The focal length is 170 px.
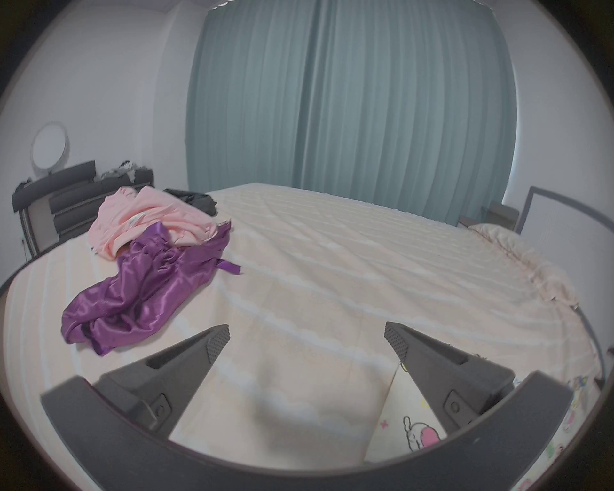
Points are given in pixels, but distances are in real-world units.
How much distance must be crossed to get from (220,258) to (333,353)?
0.24 m

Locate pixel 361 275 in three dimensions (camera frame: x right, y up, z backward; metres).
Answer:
(0.097, -0.054, -0.282)

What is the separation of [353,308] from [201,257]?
239 millimetres

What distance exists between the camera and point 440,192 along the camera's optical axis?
1.01 metres

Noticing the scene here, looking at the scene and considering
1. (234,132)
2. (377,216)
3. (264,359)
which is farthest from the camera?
(234,132)

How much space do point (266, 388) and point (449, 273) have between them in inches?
16.79

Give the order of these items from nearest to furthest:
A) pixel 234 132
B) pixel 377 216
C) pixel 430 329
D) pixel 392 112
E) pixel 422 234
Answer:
pixel 430 329 → pixel 422 234 → pixel 377 216 → pixel 392 112 → pixel 234 132

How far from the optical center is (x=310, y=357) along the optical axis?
0.492 feet

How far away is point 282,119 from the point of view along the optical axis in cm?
118.4

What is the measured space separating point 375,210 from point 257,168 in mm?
1197

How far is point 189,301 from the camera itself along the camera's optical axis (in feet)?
0.61

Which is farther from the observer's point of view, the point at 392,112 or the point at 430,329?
the point at 392,112

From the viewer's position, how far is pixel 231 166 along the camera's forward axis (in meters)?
1.55

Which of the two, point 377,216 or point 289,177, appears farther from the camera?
point 289,177

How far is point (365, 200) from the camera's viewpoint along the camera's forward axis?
1.23 metres

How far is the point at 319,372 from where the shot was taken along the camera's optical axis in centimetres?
13.6

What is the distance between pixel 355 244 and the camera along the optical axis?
394 mm

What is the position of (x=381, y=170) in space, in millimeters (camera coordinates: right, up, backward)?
(562, 554, -1099)

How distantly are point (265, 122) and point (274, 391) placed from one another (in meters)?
1.69

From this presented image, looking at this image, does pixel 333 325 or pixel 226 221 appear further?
pixel 226 221

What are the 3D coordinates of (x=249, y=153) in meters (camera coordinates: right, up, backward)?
(-0.536, 0.881, -1.416)

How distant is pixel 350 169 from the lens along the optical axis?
1.18 m

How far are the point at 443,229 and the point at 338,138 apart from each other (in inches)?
37.19
